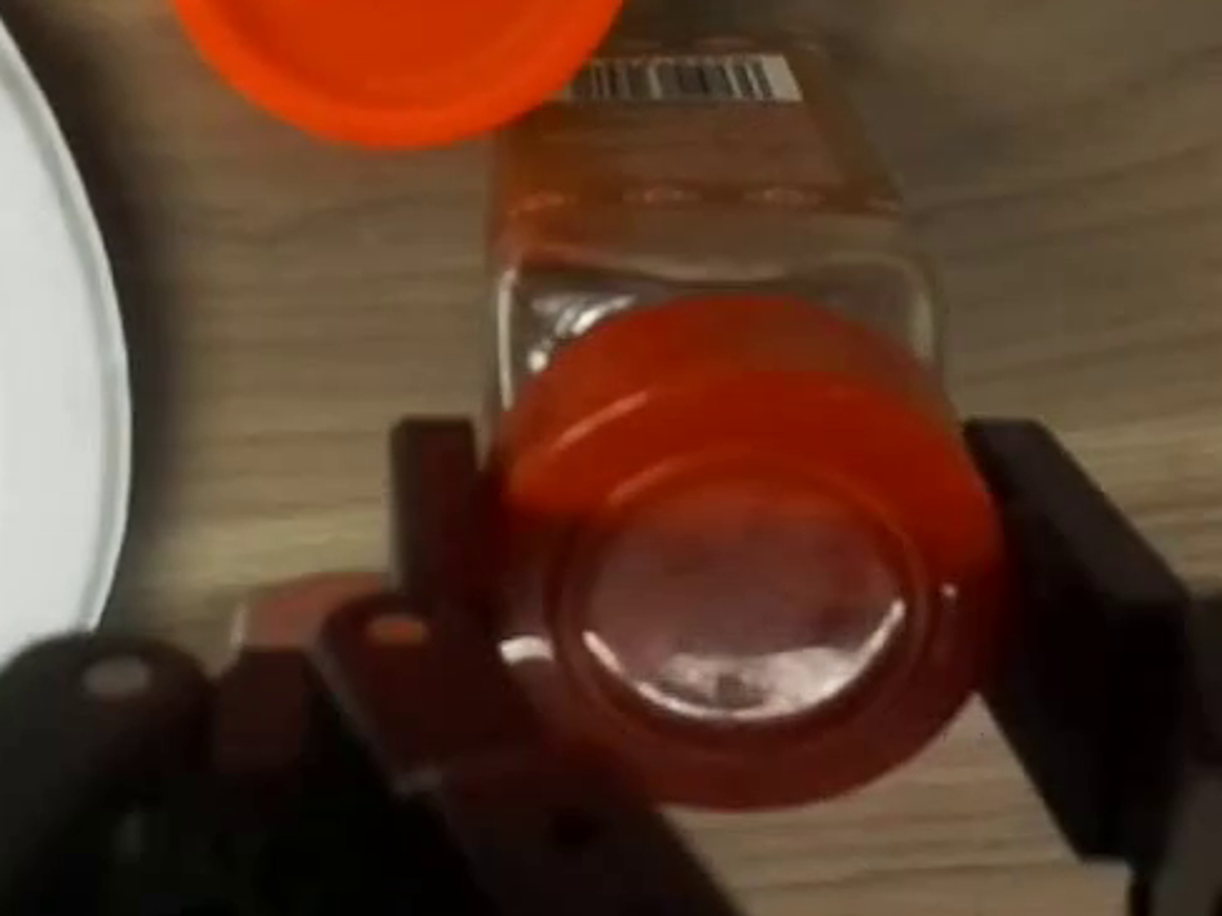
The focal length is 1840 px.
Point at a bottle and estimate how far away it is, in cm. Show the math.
Pixel: (743, 568)
Endpoints: (495, 409), (961, 440)
Size in the image = √((961 - 495)² + (440 - 409)²) = 467 px
Real size ≈ 3.9 cm
Distance from the camera = focal length × real size / size in the image = 1840 × 3.9 / 467 = 15.4 cm
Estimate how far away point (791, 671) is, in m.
0.153
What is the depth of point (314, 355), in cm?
27.1
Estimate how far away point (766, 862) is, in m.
0.301
